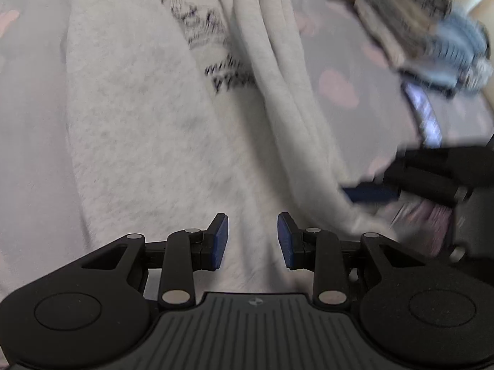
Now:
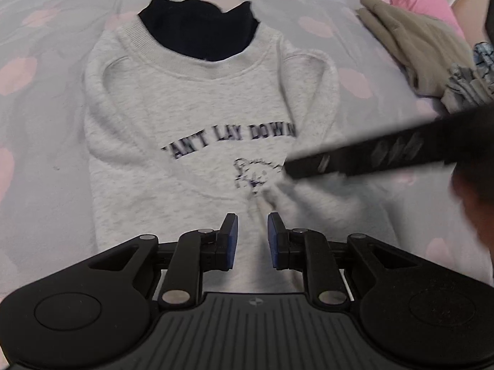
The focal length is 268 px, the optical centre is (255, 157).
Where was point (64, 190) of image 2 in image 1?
[52, 20]
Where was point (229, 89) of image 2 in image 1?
out of view
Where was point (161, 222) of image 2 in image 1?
[111, 7]
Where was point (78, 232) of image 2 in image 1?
[56, 36]
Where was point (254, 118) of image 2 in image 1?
out of view
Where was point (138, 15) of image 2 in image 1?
out of view
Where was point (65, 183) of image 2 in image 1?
[53, 17]
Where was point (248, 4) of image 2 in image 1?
out of view
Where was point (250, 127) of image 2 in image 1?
out of view
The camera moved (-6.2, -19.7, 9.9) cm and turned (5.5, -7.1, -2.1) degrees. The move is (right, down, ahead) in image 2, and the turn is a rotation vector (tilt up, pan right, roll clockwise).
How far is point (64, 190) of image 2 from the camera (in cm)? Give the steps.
In image 1: (52, 20)
Lens distortion: too large to triangulate
Estimated depth ≈ 19.4 cm
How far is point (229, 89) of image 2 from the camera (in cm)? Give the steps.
In image 1: out of view, so can't triangulate
Estimated depth ≈ 29.2 cm
